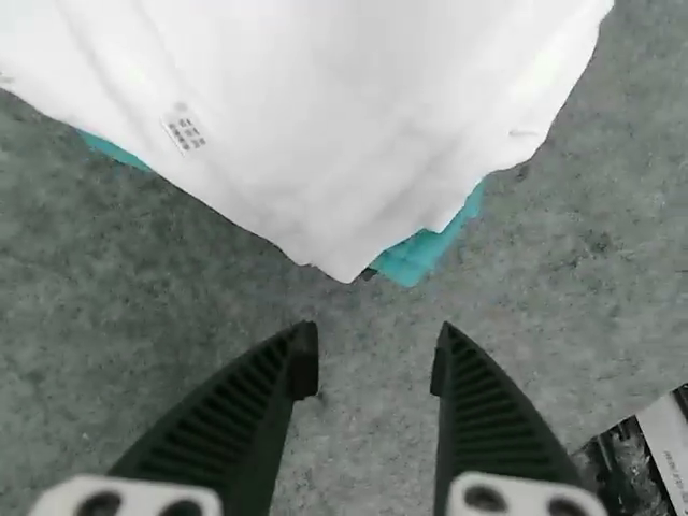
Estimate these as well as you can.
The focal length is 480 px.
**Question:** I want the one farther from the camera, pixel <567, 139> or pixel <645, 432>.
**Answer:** pixel <645, 432>

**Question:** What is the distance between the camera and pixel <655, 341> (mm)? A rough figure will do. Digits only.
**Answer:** 282

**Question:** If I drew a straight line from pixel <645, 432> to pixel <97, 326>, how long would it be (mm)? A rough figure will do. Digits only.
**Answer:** 1157

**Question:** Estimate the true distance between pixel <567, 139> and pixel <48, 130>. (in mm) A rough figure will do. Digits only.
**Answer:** 255

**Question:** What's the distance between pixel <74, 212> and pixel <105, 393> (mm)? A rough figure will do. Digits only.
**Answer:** 87

